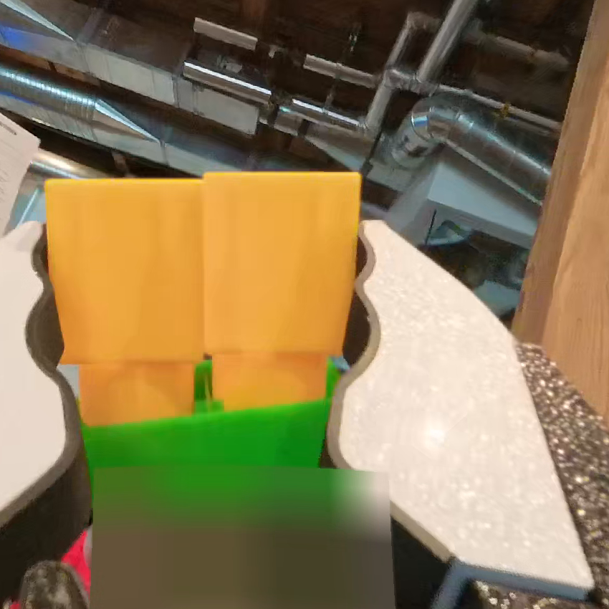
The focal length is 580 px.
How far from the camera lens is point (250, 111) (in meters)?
3.303

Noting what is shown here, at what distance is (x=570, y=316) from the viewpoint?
1.176 metres

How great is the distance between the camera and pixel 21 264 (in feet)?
0.326

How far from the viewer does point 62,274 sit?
0.112 meters

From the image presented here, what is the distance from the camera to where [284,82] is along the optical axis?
3327 mm

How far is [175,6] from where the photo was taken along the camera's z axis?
350.3 centimetres

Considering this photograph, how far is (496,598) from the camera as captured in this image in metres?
0.064

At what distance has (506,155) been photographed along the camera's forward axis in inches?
99.46
